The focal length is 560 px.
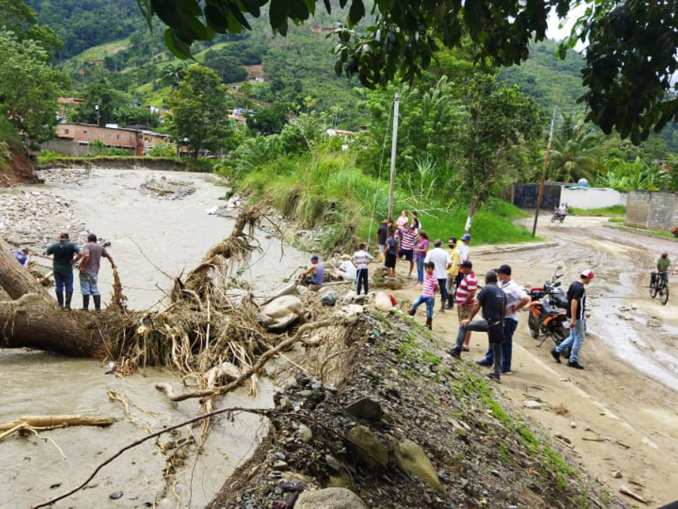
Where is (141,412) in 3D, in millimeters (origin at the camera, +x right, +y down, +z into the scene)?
(-2227, 1771, 6277)

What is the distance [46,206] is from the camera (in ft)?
77.1

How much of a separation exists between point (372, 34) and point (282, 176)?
21.5 metres

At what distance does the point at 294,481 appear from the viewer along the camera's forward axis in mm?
3232

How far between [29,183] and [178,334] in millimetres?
29808

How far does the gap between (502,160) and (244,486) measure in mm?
18561

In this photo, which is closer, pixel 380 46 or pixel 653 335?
pixel 380 46

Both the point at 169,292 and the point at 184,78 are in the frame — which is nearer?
the point at 169,292

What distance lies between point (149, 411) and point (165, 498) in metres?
1.85

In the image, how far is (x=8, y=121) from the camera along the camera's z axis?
114 feet

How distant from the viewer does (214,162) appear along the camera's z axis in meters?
54.2

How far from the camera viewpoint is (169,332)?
7662 mm

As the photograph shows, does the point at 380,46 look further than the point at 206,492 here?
No

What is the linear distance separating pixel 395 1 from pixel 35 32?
182 feet

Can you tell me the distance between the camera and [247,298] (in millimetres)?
8865

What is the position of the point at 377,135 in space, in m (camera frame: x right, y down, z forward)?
(1.63, -5.05, 23.97)

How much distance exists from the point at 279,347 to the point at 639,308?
10.6m

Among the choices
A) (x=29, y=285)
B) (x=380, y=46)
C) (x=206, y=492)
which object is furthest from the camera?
(x=29, y=285)

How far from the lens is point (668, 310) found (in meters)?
13.2

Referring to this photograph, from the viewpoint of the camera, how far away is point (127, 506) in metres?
4.46

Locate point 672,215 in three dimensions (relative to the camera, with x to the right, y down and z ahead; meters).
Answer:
(16.65, -1.96, 28.74)

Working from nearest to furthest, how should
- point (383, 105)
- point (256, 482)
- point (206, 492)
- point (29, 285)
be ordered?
point (256, 482), point (206, 492), point (29, 285), point (383, 105)

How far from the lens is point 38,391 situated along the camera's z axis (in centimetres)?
652
